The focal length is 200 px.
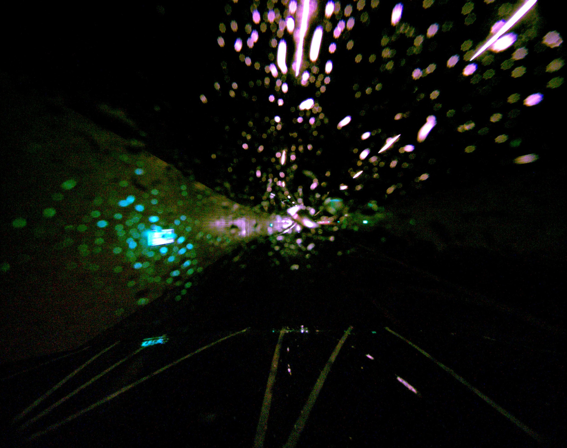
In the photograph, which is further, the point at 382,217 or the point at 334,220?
the point at 334,220

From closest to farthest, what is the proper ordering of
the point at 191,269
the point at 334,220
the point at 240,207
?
the point at 191,269
the point at 240,207
the point at 334,220

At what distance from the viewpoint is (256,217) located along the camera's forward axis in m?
20.6

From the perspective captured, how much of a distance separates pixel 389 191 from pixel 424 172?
5.96m

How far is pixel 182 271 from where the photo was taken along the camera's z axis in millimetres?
5426

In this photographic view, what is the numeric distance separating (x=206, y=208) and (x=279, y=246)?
8.07 metres

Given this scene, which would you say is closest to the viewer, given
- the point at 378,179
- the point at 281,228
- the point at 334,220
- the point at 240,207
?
the point at 240,207

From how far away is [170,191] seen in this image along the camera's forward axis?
4865 millimetres

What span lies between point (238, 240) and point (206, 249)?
617cm

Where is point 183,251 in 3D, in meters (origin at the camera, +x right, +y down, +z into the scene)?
(-2.77, 0.68, 5.43)

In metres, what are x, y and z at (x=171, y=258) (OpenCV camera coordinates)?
(-2.77, 0.77, 4.85)

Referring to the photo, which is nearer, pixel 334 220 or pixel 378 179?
pixel 378 179

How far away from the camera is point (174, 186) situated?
16.5ft

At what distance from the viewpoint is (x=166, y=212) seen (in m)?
4.68

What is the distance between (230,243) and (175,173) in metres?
6.61

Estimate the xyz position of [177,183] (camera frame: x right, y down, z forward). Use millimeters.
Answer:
(-2819, -1112, 5230)

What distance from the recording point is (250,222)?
1788cm

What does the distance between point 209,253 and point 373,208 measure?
21.7m

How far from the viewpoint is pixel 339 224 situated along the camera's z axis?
51.9 meters

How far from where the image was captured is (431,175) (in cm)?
1269

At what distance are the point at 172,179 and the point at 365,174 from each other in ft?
45.4

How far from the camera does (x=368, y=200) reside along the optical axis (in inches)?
1037

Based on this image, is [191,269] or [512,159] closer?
[191,269]
